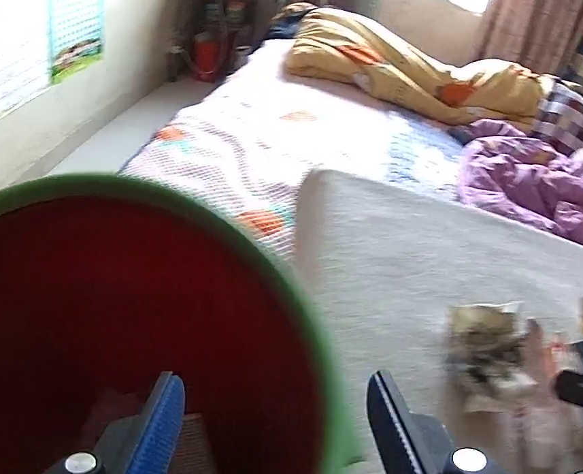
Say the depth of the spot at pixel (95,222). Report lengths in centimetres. 21.5 centimetres
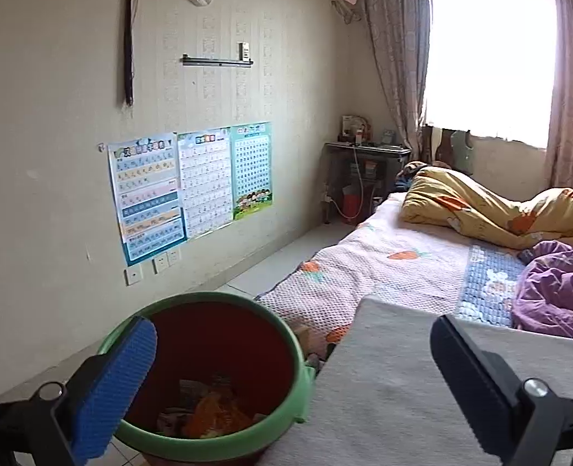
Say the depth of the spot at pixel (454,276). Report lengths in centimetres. 120.6 centimetres
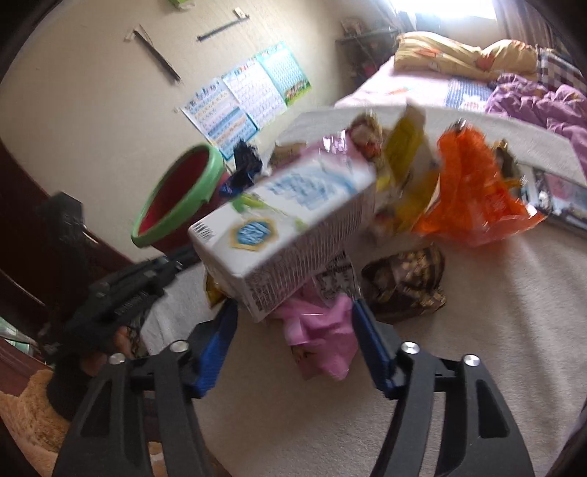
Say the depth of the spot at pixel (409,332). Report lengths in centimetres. 13.6 centimetres
